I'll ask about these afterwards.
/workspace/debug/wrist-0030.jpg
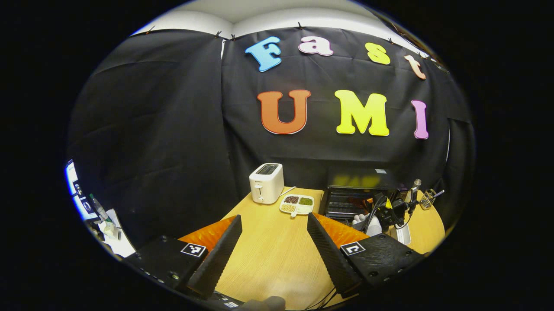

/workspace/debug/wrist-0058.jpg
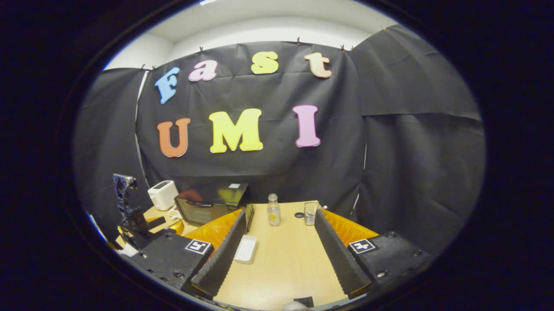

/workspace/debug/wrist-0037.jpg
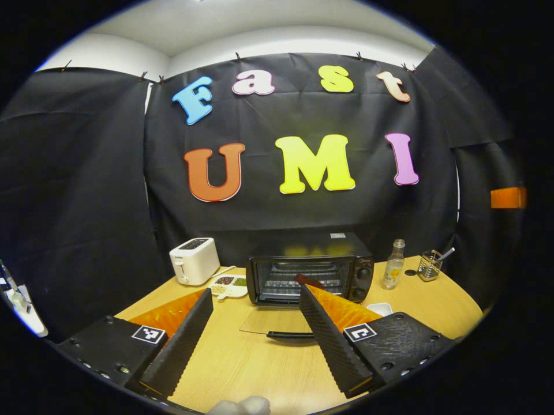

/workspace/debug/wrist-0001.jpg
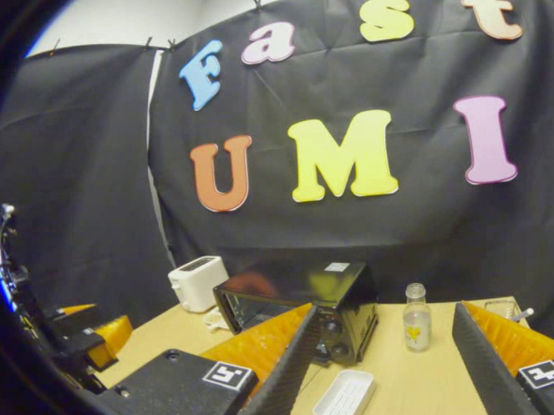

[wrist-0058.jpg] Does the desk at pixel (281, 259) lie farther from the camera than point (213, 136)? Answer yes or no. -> no
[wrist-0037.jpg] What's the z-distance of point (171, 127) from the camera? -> ~777 mm
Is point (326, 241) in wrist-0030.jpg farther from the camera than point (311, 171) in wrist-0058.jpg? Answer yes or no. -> no
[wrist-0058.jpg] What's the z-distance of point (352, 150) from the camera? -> ~865 mm
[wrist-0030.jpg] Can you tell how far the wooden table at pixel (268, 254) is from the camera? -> ~320 mm
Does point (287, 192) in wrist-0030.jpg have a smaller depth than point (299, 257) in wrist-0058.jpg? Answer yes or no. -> no
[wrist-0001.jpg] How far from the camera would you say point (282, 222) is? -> ~953 mm
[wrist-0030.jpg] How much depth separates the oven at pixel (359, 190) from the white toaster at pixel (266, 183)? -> ~190 mm
